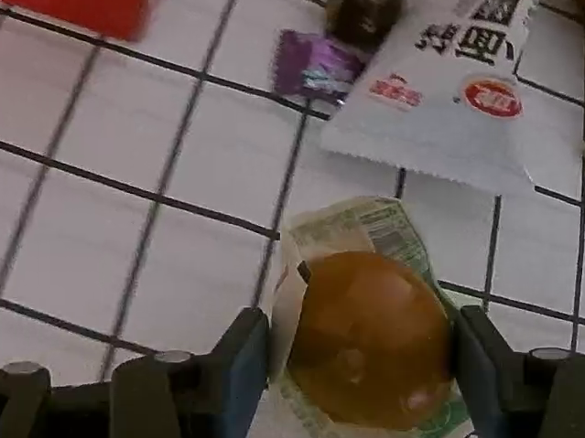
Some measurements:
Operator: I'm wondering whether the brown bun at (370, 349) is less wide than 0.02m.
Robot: no
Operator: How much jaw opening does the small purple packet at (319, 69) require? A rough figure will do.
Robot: 0.03m, roughly.
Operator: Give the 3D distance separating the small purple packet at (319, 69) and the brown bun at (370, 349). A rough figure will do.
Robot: About 0.12m apart.
